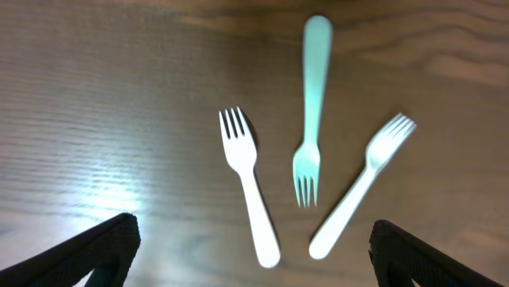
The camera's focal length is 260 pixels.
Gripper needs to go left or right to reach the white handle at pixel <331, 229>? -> right
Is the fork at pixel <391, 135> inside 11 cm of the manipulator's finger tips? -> no
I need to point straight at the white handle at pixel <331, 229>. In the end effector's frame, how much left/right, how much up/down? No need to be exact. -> 3 in to the right; 5 in down
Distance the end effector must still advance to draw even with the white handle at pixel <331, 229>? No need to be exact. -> 5 in
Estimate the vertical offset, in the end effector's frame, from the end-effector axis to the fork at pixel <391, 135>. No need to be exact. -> 1 in down
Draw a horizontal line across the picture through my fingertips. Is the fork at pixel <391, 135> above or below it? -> above
